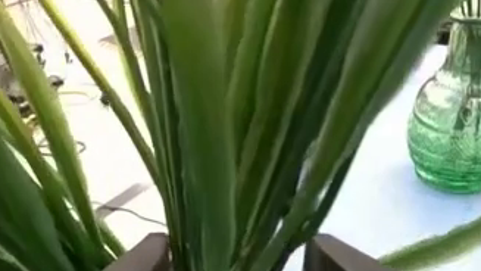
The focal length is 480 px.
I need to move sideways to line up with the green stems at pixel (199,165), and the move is 0.9 cm to the left.
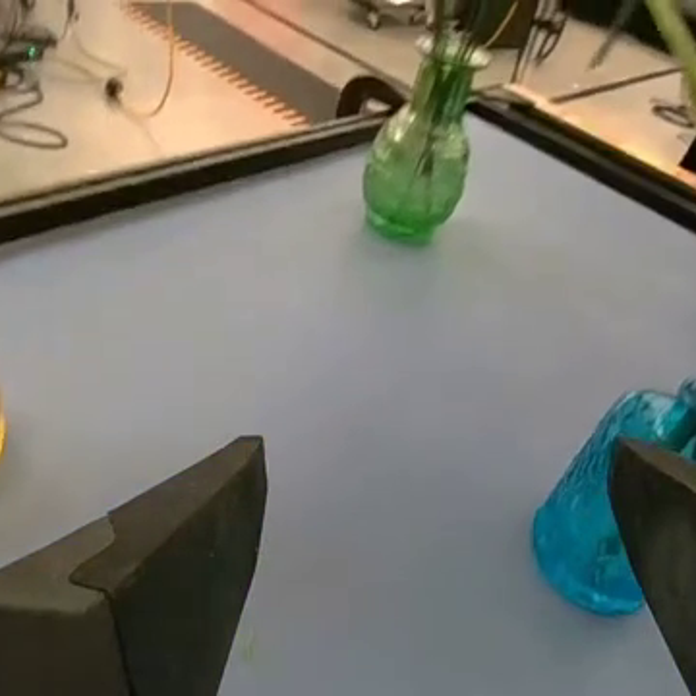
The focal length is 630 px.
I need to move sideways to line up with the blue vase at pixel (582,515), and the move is 7.4 cm to the right.
